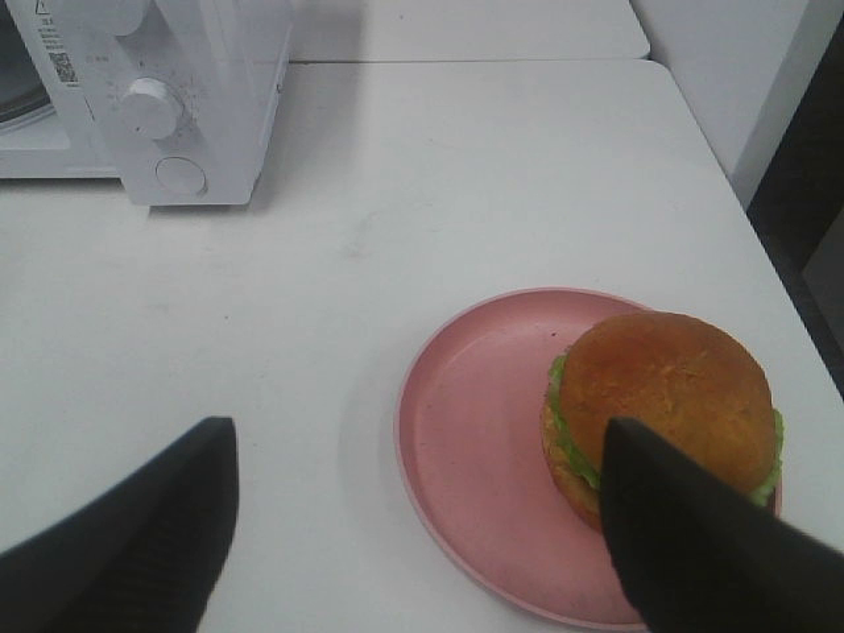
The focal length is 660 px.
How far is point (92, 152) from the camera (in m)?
0.483
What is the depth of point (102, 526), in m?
0.079
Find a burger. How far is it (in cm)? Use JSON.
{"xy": [660, 410], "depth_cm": 29.4}
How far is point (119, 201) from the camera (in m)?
0.549
